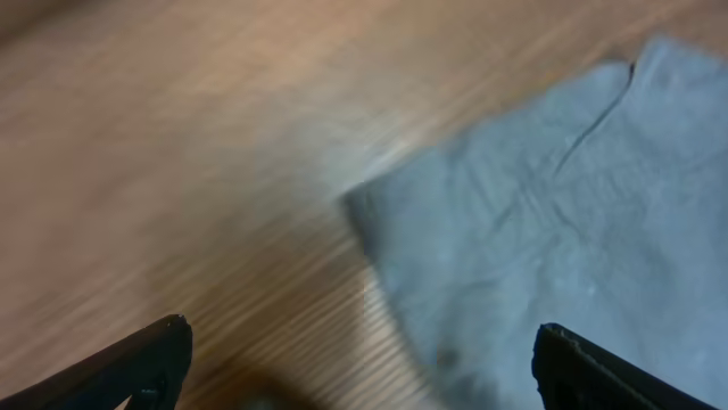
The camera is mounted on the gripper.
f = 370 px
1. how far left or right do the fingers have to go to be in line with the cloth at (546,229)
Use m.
Right: 0.090 m.
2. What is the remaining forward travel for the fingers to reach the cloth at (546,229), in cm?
8.7 cm.
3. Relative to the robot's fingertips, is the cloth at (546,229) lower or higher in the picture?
Higher.
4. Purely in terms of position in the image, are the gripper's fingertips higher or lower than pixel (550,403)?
Higher.
